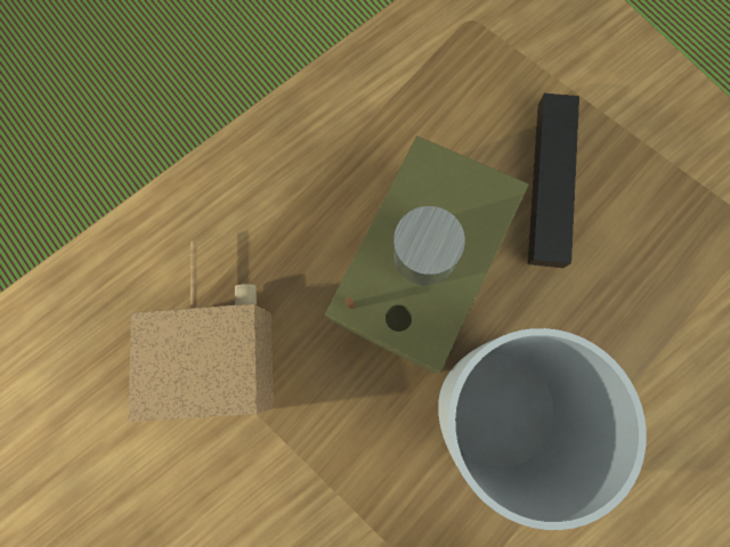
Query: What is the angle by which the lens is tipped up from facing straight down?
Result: 12°.
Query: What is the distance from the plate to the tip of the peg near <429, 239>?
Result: 39 mm.
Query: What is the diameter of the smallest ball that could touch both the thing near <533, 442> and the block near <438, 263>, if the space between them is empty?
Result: 6 mm.
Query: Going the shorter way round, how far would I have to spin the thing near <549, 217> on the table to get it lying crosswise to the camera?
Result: 83°.
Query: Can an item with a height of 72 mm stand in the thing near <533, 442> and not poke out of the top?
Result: Yes.
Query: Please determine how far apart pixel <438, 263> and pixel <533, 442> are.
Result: 170 mm.
